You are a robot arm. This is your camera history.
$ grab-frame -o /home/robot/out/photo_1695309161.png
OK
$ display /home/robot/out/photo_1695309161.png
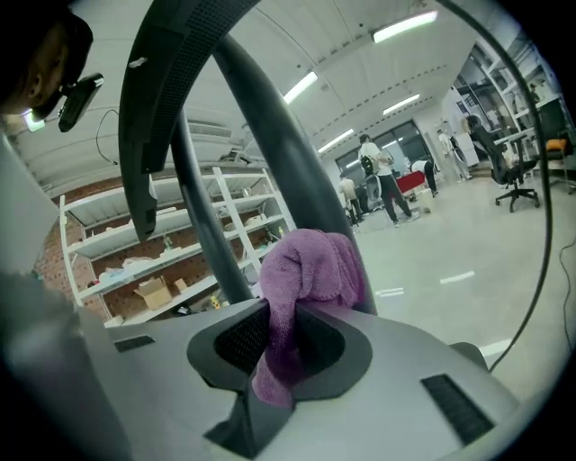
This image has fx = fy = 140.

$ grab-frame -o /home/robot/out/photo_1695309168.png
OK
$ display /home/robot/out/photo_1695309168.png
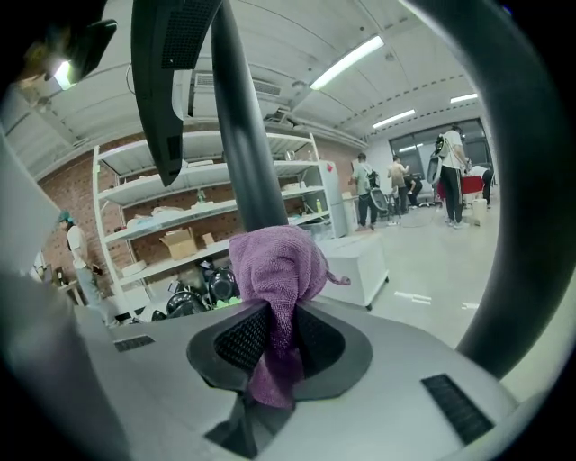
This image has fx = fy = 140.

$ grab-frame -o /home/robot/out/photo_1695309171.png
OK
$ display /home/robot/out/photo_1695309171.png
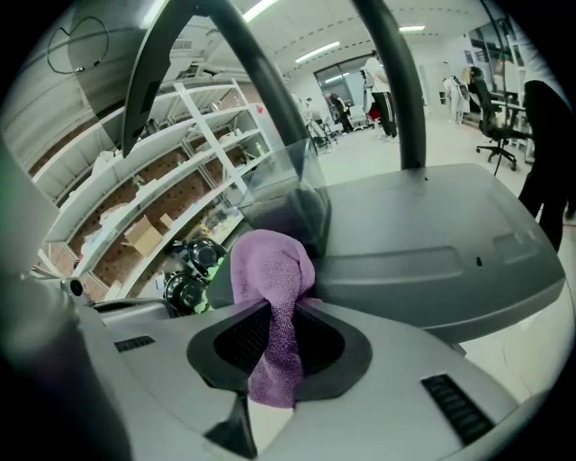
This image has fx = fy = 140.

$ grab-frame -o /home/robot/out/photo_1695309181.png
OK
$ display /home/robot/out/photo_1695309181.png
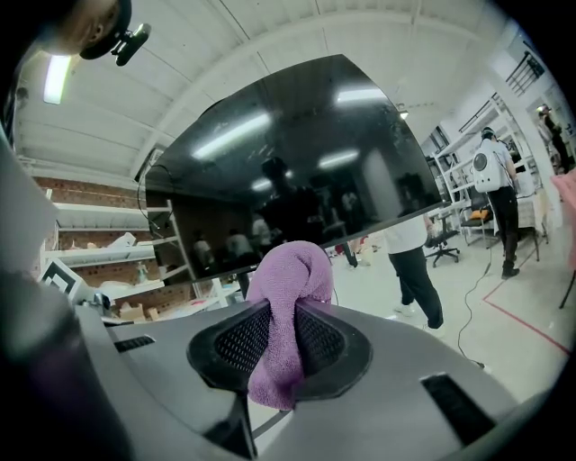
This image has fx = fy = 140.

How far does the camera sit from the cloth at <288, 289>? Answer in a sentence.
The photo places the cloth at <288, 289> at a depth of 10 cm.
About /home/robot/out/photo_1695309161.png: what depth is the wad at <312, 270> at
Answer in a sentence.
The wad at <312, 270> sits 10 cm from the camera.
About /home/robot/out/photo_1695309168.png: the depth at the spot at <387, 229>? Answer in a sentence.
In camera coordinates, the spot at <387, 229> has a depth of 232 cm.
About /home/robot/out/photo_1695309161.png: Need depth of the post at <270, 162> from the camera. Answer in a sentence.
The z-distance from the camera to the post at <270, 162> is 12 cm.
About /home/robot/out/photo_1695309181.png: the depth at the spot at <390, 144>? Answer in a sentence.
The camera is separated from the spot at <390, 144> by 30 cm.
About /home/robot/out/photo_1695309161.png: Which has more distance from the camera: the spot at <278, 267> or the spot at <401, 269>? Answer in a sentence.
Of the spot at <401, 269> and the spot at <278, 267>, the one farther from the camera is the spot at <401, 269>.
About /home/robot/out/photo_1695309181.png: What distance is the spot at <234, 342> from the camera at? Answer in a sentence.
From where the picture was taken, the spot at <234, 342> is about 6 cm away.
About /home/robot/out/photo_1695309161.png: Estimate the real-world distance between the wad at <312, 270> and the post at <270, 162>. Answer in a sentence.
The distance separating the wad at <312, 270> and the post at <270, 162> is roughly 11 cm.
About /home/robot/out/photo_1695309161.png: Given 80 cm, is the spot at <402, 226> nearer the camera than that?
No
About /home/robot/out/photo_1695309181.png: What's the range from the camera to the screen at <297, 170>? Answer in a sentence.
The depth at the screen at <297, 170> is 37 cm.
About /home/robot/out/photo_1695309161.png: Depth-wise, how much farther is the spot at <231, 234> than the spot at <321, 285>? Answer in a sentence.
Compared with the spot at <321, 285>, the spot at <231, 234> is farther from the lens by 157 cm.
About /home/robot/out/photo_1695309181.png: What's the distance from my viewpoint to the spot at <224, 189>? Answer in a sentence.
The spot at <224, 189> lies at roughly 44 cm from the camera.
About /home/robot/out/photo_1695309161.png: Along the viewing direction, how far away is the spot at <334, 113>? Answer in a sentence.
Relative to the camera, the spot at <334, 113> sits at a depth of 266 cm.
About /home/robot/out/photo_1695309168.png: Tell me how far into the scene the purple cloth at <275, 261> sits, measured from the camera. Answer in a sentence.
The z-distance from the camera to the purple cloth at <275, 261> is 10 cm.
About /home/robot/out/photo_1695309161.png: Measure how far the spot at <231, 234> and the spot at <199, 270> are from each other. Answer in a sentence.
The vector from the spot at <231, 234> to the spot at <199, 270> has a length of 84 cm.
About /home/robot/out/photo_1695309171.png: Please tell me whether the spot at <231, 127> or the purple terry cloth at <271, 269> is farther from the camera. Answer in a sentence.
For the spot at <231, 127> versus the purple terry cloth at <271, 269>, the deeper object is the spot at <231, 127>.
